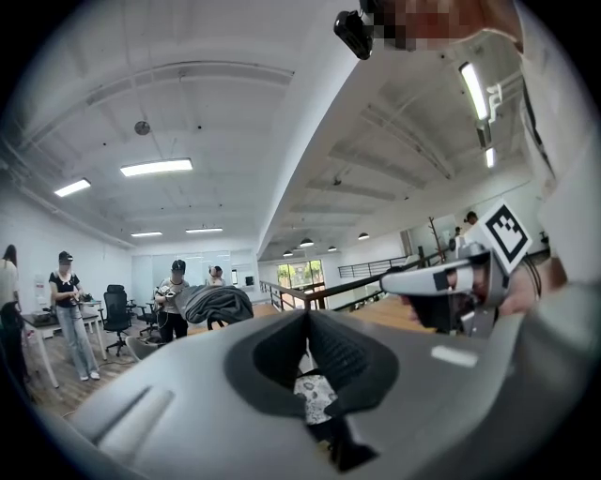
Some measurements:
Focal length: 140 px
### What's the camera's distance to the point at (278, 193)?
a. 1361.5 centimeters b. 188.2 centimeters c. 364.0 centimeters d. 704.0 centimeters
b.

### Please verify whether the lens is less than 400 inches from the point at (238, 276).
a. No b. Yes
b.

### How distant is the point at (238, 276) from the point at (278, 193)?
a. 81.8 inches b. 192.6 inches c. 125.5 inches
b.

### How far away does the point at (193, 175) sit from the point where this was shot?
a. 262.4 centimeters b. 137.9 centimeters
a.

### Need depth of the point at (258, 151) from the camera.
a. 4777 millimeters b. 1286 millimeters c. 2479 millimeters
c.

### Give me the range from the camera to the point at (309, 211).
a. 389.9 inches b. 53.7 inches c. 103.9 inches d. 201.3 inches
d.

